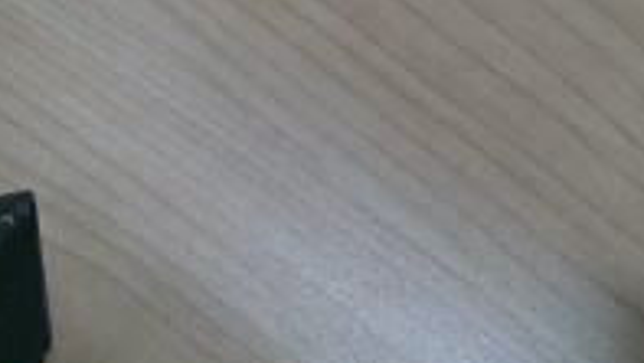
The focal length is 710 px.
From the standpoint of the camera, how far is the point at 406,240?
0.112 meters

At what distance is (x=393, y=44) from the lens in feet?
0.423

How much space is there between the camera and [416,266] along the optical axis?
0.110 meters

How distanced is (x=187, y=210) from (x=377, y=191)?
31 mm

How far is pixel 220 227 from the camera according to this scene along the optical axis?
0.368 feet

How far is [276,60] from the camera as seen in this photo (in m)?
0.127

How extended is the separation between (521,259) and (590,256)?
0.43 inches

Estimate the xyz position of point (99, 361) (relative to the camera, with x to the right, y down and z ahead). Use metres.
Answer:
(-0.032, 0.026, 0.102)

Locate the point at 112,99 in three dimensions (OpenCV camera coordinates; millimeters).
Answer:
(-36, -14, 122)

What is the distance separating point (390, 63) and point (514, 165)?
28 millimetres

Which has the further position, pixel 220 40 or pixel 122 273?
pixel 220 40

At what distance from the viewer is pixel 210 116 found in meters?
0.121

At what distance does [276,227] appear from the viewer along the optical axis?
0.112 metres

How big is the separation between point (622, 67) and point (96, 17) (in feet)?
0.316

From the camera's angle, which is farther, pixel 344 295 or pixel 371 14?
pixel 371 14

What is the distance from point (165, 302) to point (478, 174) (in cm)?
5.4

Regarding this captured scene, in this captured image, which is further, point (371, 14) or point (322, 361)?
point (371, 14)

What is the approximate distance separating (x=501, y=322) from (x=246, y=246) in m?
0.040

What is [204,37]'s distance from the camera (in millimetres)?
129

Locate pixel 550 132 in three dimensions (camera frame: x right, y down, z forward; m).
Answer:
(0.039, -0.008, 0.121)

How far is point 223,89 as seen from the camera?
12.4 cm
